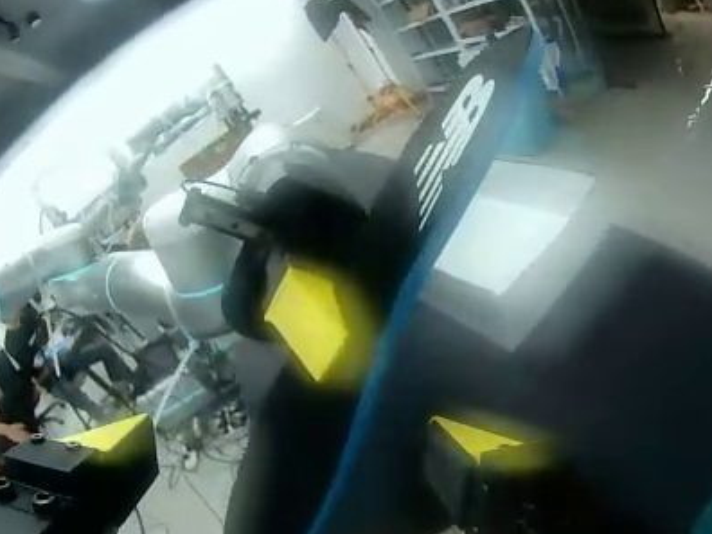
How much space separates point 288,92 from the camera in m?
4.217

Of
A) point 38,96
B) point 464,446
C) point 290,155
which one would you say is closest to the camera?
point 464,446

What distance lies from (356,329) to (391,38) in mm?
5251

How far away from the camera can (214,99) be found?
4.474 feet

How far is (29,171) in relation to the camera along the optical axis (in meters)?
2.993

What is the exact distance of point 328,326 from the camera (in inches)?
4.89

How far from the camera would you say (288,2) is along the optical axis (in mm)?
3828

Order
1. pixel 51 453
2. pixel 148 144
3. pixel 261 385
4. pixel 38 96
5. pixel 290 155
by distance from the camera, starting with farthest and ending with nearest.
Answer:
pixel 38 96
pixel 148 144
pixel 261 385
pixel 290 155
pixel 51 453

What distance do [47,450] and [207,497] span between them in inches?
68.90

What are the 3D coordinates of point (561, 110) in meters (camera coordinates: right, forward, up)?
(1.705, 2.560, 1.252)

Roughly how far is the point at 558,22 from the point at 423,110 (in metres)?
2.189

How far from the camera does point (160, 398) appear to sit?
5.633 ft

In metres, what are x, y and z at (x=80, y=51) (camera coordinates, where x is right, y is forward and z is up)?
(-2.931, 2.889, 2.509)

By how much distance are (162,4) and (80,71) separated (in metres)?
1.226

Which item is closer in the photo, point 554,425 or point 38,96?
point 554,425

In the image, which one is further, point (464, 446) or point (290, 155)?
point (290, 155)

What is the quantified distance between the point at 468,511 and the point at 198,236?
321 mm

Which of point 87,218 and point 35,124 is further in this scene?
point 35,124

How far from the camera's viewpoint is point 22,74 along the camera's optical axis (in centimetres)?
237.8

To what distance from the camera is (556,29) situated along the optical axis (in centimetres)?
246.0

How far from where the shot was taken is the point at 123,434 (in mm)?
80

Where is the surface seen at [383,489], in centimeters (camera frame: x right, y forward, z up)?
(4.1, 39.1, -25.9)

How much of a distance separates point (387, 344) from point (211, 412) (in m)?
2.016
